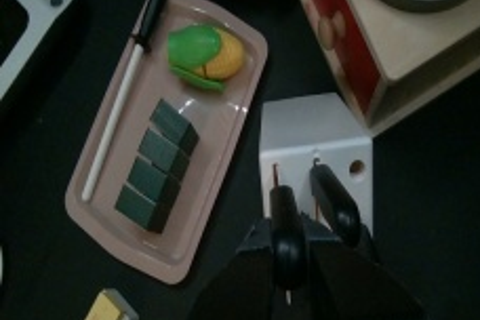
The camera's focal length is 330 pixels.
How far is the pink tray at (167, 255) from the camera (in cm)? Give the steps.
True size ~ 15.0 cm
Edge pixels: (102, 109), (230, 158)
Size in pixels = sqrt((230 - 102)**2 + (158 - 109)**2) = 137 px
Distance = focal length * true size / size in pixels = 330 * 15.0 / 137 = 36.1 cm
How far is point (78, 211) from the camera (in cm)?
34.4
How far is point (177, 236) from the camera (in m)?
0.339
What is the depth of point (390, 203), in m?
0.334
